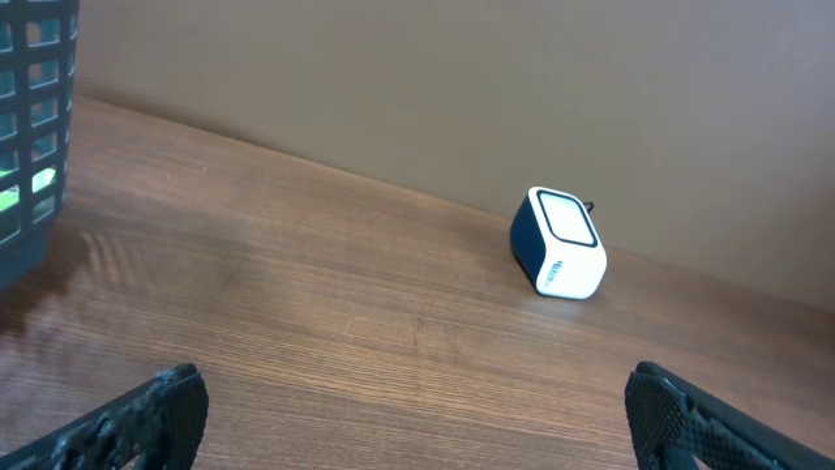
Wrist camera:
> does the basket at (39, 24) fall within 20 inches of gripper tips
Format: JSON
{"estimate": true}
